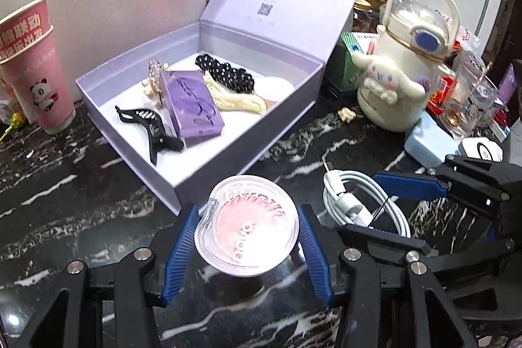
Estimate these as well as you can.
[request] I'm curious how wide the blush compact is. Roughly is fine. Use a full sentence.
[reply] To fit around the blush compact, the fingers should spread 49 mm.
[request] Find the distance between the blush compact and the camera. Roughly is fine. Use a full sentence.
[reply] The blush compact is at a depth of 115 mm.
